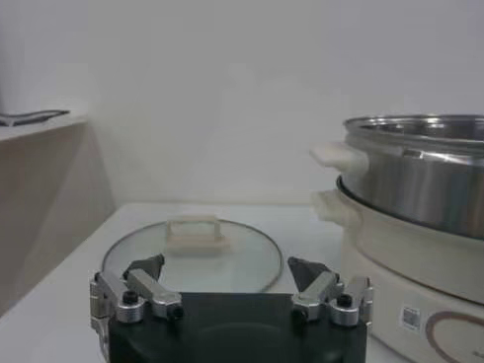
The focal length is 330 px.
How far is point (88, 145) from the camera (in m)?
0.750
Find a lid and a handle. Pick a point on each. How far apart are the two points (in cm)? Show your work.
Lid: at (221, 256), depth ~ 51.8 cm
Handle: at (336, 155), depth ~ 33.0 cm
Difference in the image plane ~ 18.5 cm
Depth difference = 51.8 - 33.0 = 18.8 cm
Straight-line distance = sqrt(difference in the image plane**2 + depth difference**2) = sqrt(18.5**2 + 18.8**2) = 26.4 cm
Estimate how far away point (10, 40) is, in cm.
70.3
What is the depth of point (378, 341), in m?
0.338
